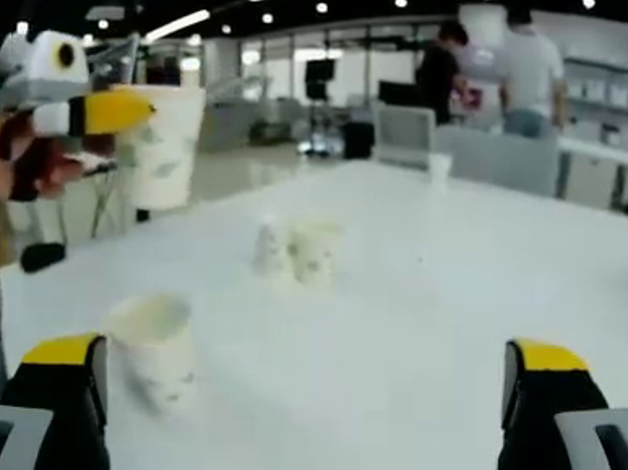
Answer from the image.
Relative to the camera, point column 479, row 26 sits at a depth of 390.1 centimetres.
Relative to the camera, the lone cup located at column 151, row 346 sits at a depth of 22.7 centimetres.
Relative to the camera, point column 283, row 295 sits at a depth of 47.1 centimetres.
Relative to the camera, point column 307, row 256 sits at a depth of 47.6 centimetres.
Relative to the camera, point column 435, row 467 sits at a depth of 22.5 centimetres.
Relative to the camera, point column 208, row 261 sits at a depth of 55.2 centimetres.
